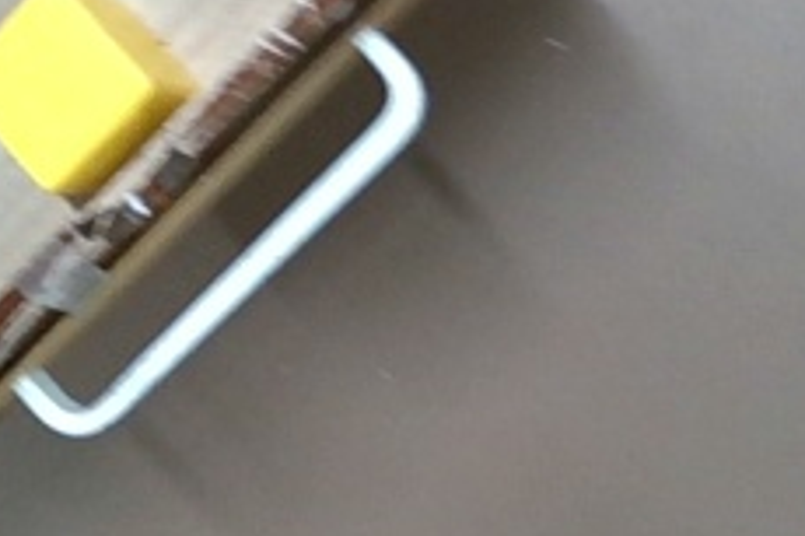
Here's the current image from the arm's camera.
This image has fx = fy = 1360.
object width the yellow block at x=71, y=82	5.9 cm
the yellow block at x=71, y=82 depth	41.9 cm
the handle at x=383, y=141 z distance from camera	41.6 cm
